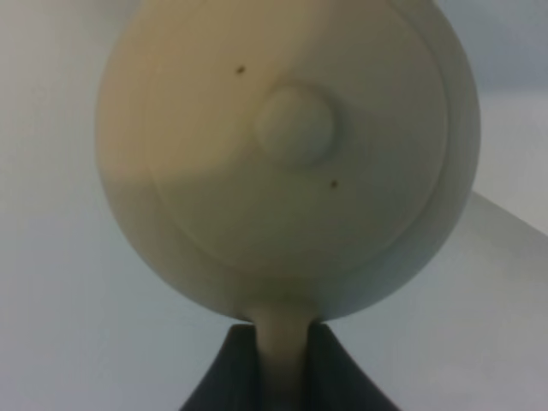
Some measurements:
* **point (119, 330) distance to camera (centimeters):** 26.6
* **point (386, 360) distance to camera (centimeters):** 31.4
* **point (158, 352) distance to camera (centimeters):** 27.4
